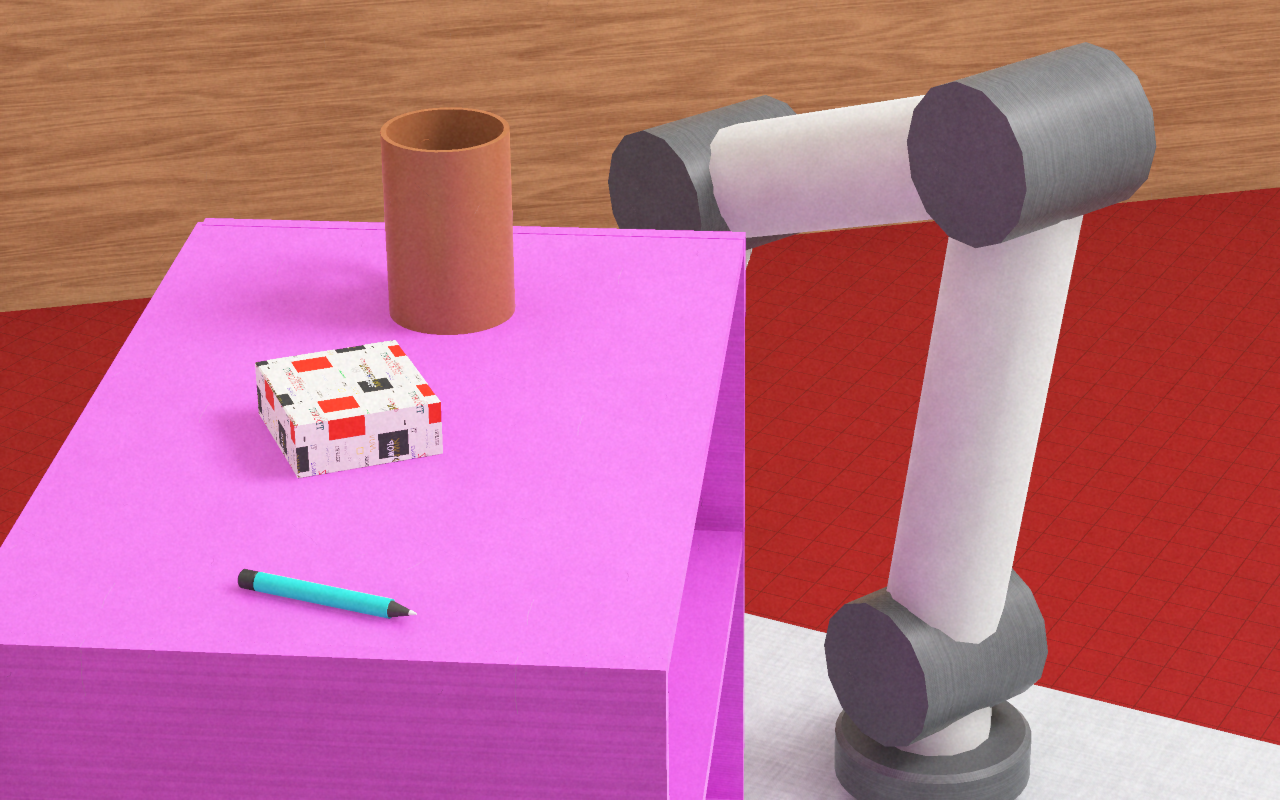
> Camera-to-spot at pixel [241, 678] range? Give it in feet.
4.5 ft.
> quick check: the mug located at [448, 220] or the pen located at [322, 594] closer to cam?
The pen.
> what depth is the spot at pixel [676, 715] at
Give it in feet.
5.5 ft.
